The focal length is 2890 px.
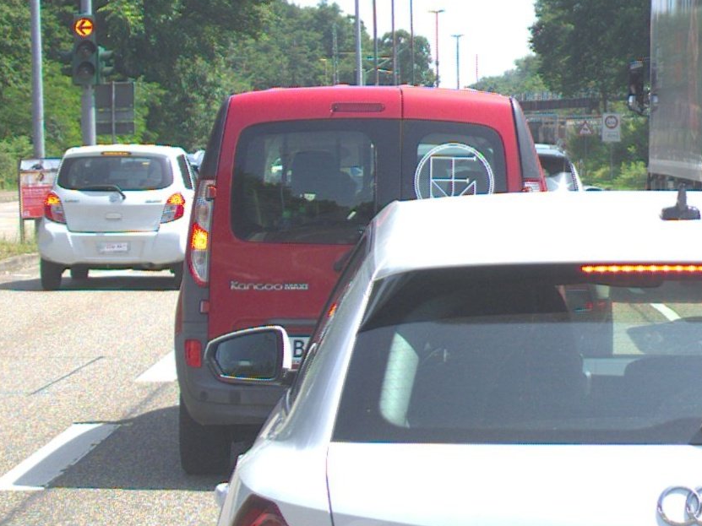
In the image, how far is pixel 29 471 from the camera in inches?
538

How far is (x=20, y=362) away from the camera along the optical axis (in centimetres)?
2030

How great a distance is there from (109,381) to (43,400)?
146 centimetres

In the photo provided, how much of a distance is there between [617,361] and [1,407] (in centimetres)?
1228

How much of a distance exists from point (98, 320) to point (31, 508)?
1289 centimetres

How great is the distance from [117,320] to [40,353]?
13.2 ft

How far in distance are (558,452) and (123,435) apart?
10788 mm

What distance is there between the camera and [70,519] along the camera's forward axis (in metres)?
11.8

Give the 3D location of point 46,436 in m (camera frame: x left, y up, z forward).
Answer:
(1.58, -0.89, 15.19)

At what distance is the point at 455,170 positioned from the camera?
41.5ft

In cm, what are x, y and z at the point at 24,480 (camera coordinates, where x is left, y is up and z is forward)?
(146, -97, 1312)

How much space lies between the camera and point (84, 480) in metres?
13.2

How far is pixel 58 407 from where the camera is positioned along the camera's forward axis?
662 inches

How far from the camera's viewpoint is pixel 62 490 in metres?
12.8

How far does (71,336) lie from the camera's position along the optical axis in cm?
2290

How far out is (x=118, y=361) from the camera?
66.3ft

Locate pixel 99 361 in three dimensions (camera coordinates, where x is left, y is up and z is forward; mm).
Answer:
(1741, -681, 20203)
